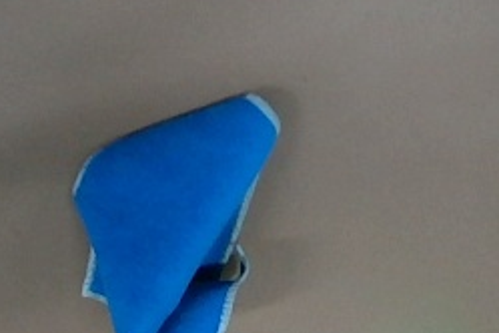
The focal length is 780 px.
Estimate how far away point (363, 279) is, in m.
0.581
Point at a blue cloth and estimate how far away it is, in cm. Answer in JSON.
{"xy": [161, 195], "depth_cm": 48.8}
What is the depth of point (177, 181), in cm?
48.7
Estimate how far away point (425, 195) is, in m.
0.545
